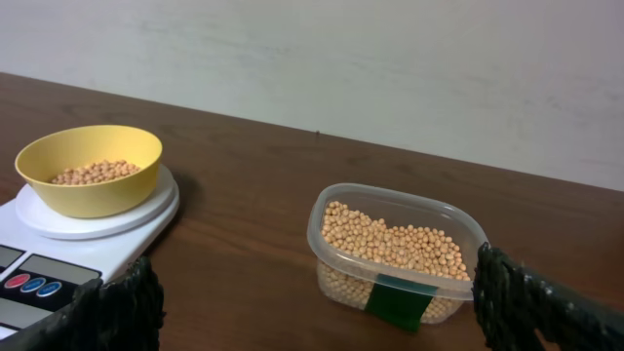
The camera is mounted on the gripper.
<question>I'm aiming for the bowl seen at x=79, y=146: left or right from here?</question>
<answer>left</answer>
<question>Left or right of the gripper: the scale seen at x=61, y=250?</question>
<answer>left</answer>
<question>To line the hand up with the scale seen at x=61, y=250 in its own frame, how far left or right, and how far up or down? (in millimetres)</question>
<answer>216 mm left / 103 mm down</answer>
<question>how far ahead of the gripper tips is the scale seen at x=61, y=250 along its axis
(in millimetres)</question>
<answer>approximately 148 mm</answer>
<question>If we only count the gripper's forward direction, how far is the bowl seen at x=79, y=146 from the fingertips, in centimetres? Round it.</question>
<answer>approximately 24 cm</answer>
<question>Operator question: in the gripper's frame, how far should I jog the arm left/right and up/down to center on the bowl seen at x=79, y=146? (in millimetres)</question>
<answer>247 mm left / 42 mm down</answer>
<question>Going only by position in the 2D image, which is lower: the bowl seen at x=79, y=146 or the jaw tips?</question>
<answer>the jaw tips</answer>
